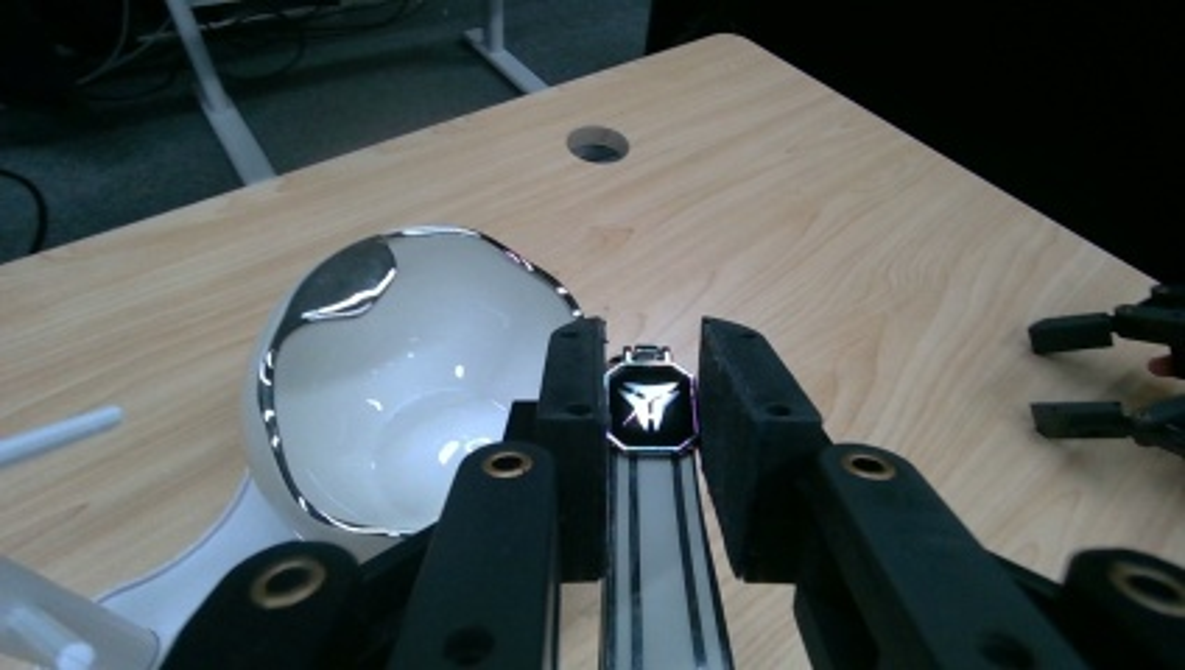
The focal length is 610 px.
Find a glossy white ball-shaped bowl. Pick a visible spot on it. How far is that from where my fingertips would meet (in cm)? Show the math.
Where the fingertips would meet: at (644, 375), depth ≈ 11.4 cm
Glossy white ball-shaped bowl: at (398, 378), depth ≈ 27.1 cm
Ahead = object depth - fingertip depth = 27.1 - 11.4 = 15.7 cm
Right of the fingertips ≈ -9.7 cm
Down from the fingertips ≈ 1.2 cm
Distance = sqrt(ahead^2 + right^2 + down^2) = sqrt(15.7^2 + (-9.7)^2 + 1.2^2) = 18.5 cm
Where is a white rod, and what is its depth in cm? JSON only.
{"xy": [57, 434], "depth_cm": 16.4}
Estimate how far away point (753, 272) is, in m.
0.404
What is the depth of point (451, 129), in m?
0.466
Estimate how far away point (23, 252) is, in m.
1.168
